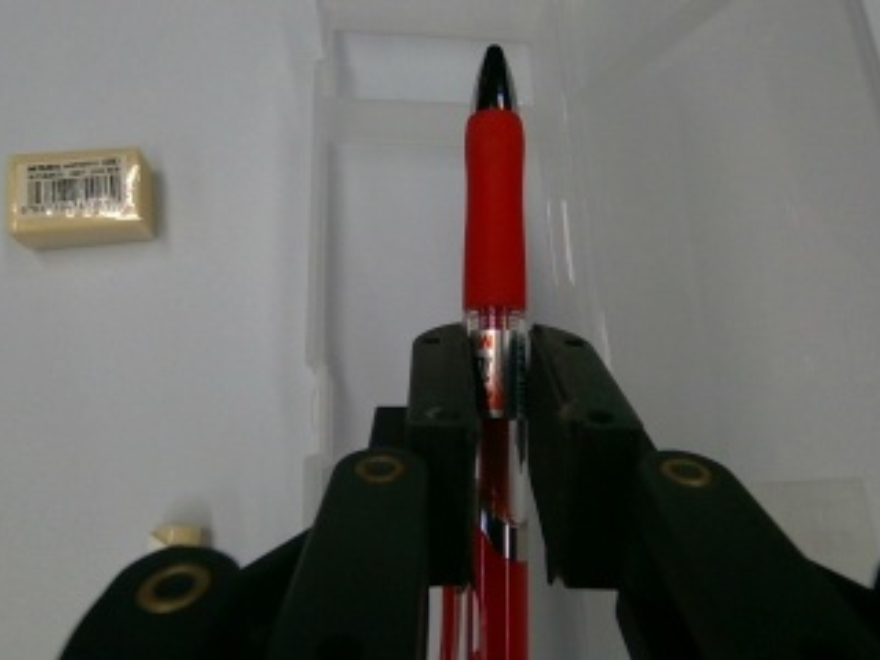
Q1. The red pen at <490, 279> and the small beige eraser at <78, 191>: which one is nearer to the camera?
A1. the red pen

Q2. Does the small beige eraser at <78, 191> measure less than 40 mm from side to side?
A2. yes

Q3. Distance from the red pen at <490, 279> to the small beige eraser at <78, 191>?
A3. about 12.4 cm

